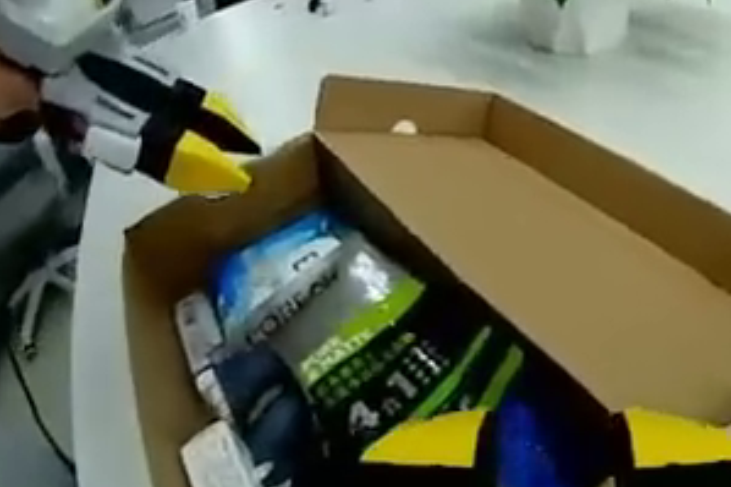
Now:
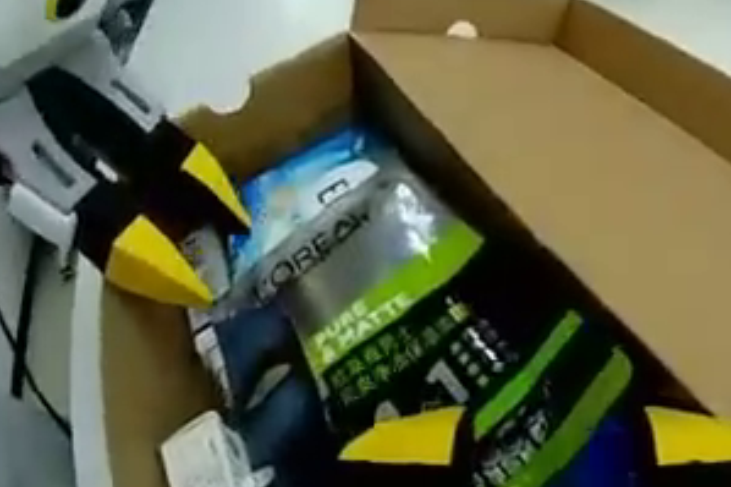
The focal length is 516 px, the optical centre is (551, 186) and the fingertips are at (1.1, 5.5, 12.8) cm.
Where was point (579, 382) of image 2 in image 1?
[488, 373]
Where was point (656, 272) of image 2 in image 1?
[547, 302]
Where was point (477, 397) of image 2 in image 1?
[423, 392]
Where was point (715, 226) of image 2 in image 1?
[602, 272]
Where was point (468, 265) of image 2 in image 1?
[414, 305]
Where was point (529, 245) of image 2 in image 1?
[460, 289]
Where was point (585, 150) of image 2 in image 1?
[501, 222]
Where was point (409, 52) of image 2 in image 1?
[363, 147]
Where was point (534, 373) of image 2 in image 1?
[460, 371]
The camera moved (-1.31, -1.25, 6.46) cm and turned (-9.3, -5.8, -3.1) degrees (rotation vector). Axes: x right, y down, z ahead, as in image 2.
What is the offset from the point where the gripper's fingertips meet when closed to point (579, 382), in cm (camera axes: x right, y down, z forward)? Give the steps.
Same point in image 1: (488, 373)
Lens distortion: small
Without the rotation = (488, 373) rotated by (9.3, 5.8, 3.1) degrees = (535, 280)
Shift in y = 280 - 382 = -102 px
Pixels from centre = 280 - 186 = 94 px
Depth = (focal length * move down - pixels from centre * move ahead) / shift = (516 * (-1.25) - 94 * 6.46) / (-102) = (-645 - 607.24) / (-102) = -1252.24 / (-102) = 12.3 cm
Right of the camera ~ 0.7 cm
Down from the camera ~ 4.9 cm
From the fingertips = (right, down, depth) - fingertips = (0.7, 4.9, 12.3) - (1.1, 5.5, 12.8) = (-0.4, -0.6, -0.5) cm
Between the fingers? yes
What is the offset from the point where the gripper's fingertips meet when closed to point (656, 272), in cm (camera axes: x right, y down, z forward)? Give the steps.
Same point in image 1: (547, 302)
Lens distortion: small
Without the rotation = (547, 302) rotated by (9.3, 5.8, 3.1) degrees = (595, 218)
Shift in x = 595 - 656 = -61 px
Pixels from centre = 595 - 551 = 44 px
Depth = (focal length * move right - pixels from centre * move ahead) / shift = (516 * (-1.31) - 44 * 6.46) / (-61) = (-675.96 - 284.24) / (-61) = -960.2 / (-61) = 15.7 cm
Right of the camera = (x - centre x) * depth / focal length = (656 - 551) * 15.7 / 516 = 3.2 cm
Down from the camera = (y - centre y) * depth / focal length = (272 - 186) * 15.7 / 516 = 2.6 cm
From the fingertips = (right, down, depth) - fingertips = (3.2, 2.6, 15.7) - (1.1, 5.5, 12.8) = (2.1, -2.9, 2.9) cm
Between the fingers? no
